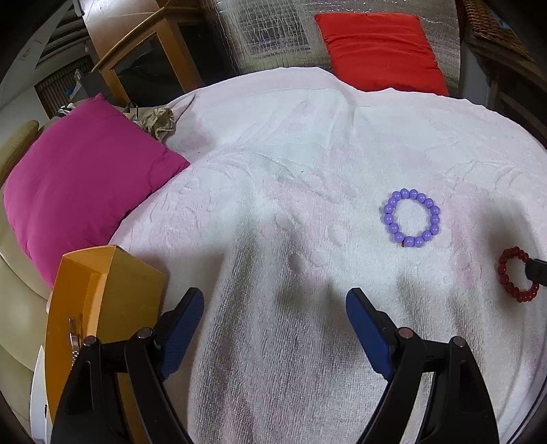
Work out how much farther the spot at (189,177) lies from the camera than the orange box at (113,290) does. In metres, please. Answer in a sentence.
The distance from the camera to the spot at (189,177) exceeds that to the orange box at (113,290) by 0.193 m.
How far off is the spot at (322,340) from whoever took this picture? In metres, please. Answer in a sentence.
The spot at (322,340) is at a depth of 0.126 m.
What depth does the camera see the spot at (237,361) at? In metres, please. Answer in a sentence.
The spot at (237,361) is at a depth of 0.129 m.
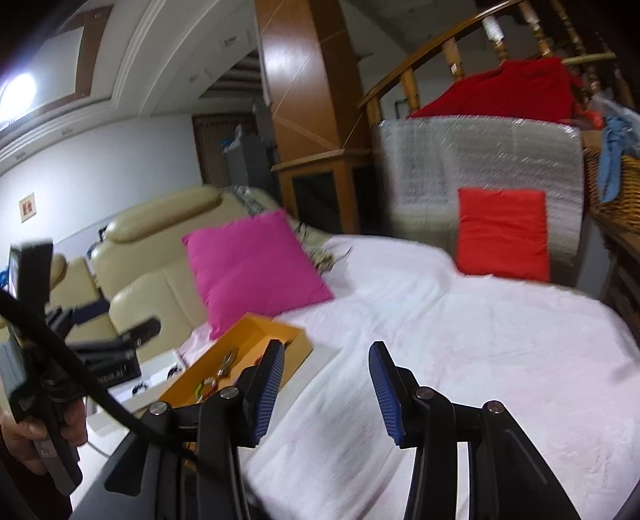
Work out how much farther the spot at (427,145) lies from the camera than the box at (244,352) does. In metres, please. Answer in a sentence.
The distance from the camera to the spot at (427,145) exceeds that to the box at (244,352) by 0.324 m.
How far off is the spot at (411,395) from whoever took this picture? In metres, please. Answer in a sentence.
The spot at (411,395) is at a depth of 0.077 m.
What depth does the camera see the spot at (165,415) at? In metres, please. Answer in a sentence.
The spot at (165,415) is at a depth of 0.061 m.
